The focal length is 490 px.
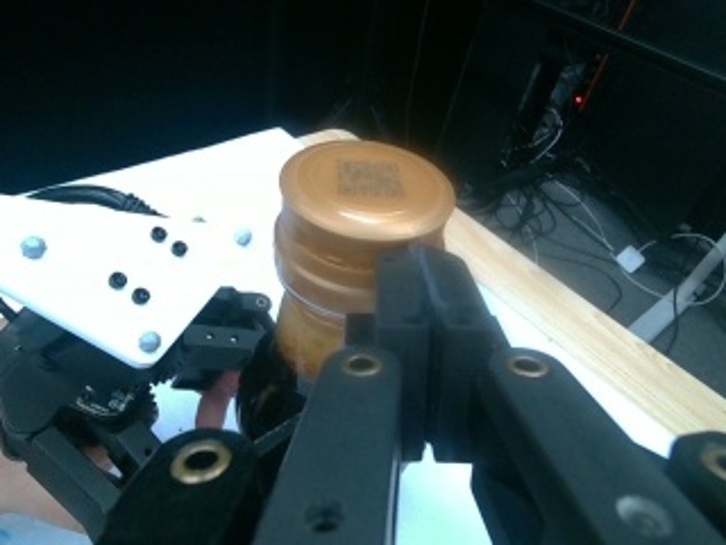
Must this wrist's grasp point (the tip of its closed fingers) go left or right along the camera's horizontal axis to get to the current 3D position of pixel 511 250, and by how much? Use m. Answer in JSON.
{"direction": "right", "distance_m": 0.148}

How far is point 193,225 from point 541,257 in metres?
1.615

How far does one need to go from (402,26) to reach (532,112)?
629 mm

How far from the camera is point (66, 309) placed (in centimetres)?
12.1

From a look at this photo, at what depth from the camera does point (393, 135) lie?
1.539 m

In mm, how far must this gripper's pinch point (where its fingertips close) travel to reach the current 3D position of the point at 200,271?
67

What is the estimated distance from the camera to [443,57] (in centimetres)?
138.8

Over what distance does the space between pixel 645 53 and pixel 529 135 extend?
86.1 cm

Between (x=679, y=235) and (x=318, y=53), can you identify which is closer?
(x=318, y=53)

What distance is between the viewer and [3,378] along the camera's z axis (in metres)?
0.148

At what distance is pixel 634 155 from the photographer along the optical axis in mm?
1681

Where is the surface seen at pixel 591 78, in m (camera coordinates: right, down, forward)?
(0.824, -0.700, 1.748)

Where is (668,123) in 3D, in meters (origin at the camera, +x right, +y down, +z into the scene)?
(0.976, -0.475, 1.540)

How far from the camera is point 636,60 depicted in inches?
36.37

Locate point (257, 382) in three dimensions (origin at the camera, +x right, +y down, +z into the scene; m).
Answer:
(-0.038, 0.040, 0.179)

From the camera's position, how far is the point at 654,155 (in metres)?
1.605

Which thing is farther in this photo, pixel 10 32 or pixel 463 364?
pixel 10 32

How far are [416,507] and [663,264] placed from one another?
1.643 m

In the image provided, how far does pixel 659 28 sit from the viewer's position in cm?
156.4

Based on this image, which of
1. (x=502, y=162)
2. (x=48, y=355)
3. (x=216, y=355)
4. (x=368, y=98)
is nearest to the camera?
(x=48, y=355)

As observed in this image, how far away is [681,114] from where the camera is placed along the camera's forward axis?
1.492 metres

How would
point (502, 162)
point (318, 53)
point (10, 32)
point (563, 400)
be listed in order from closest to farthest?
1. point (563, 400)
2. point (10, 32)
3. point (318, 53)
4. point (502, 162)

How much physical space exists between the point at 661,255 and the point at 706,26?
0.706 meters

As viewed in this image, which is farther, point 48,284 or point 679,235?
point 679,235

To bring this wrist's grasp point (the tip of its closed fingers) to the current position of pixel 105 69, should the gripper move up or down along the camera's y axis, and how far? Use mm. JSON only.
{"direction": "up", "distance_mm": 349}

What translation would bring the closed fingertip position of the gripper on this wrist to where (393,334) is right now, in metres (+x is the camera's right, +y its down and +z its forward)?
(-0.007, 0.004, -0.033)

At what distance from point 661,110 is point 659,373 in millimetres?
1460
